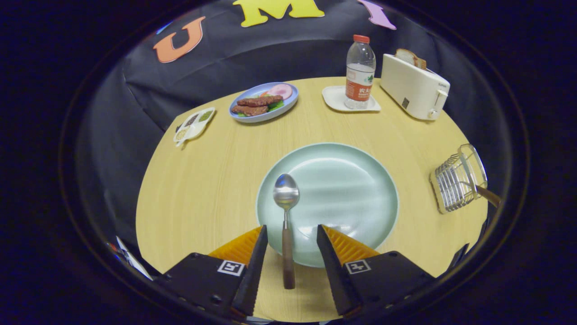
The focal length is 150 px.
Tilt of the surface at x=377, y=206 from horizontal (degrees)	11
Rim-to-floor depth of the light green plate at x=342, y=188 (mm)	22
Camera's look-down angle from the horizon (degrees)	57
